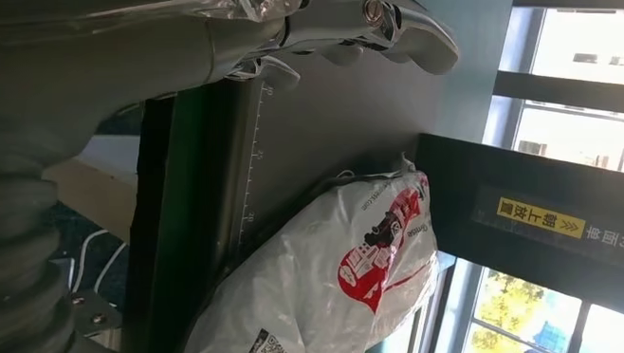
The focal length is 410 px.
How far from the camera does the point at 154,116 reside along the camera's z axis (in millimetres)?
285

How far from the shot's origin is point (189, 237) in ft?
1.01

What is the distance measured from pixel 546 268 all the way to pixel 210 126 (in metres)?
0.39

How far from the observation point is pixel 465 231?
50.0 cm

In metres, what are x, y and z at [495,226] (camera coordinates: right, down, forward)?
(0.222, 0.060, 0.477)

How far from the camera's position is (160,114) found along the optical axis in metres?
0.28

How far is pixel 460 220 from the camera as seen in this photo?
0.51 meters

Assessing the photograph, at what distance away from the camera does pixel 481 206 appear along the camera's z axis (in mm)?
489

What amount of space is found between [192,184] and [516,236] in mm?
369

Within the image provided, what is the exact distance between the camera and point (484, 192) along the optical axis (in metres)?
0.49

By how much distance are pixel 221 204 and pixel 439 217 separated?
32.3 centimetres

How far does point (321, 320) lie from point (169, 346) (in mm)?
116

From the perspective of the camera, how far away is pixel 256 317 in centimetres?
28.4

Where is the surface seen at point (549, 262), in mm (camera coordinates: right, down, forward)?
(268, 97, 441)

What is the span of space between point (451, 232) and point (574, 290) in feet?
0.48

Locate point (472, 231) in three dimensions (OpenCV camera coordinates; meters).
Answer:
(0.200, 0.068, 0.495)

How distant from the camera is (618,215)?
0.40 metres

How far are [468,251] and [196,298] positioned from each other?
336 mm
